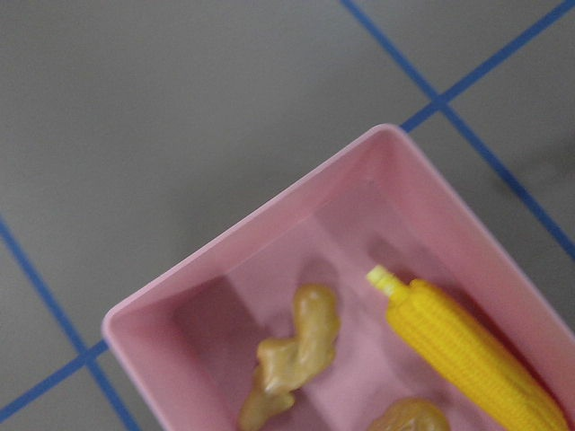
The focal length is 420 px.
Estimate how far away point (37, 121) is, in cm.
39.6
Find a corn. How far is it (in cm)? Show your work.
Pixel: (424, 316)
Edges: (443, 377), (487, 331)
Apparent size = √((487 - 443)² + (377 - 331)²) = 64 px
True size ≈ 4.8 cm
Distance = focal length · true size / apparent size = 420 · 4.8 / 64 = 31.5 cm
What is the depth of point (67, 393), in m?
0.352
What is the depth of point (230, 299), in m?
0.357
